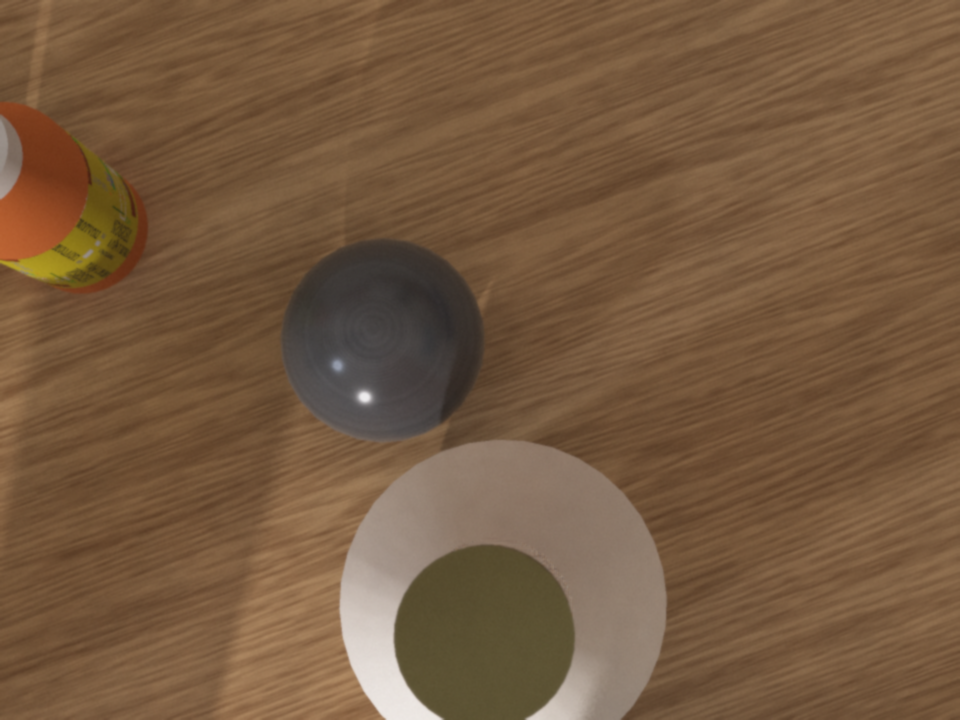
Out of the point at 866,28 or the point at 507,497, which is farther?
the point at 866,28

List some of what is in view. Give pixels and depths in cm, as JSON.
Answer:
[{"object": "bottle", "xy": [501, 599], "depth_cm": 28.0}]

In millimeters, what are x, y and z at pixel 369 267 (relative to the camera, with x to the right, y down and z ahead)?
(-35, -29, 531)

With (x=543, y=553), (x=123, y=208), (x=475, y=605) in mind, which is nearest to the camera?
(x=475, y=605)

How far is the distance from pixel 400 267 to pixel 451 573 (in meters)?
0.259

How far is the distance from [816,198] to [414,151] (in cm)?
14.1

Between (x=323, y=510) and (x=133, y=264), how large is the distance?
0.109m

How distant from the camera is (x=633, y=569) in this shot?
377 mm

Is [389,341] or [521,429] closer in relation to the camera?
[389,341]

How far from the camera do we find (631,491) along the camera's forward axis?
0.580 metres

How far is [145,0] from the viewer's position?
1.980 feet

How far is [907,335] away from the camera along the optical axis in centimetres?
58.1

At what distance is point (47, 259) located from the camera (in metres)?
0.526

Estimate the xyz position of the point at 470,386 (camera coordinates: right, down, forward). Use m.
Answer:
(-0.003, 0.009, 0.547)

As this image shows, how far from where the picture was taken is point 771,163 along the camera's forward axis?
0.589 m

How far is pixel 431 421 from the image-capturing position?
542mm

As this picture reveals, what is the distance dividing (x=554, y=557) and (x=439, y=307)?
0.194 metres

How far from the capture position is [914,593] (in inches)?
22.57
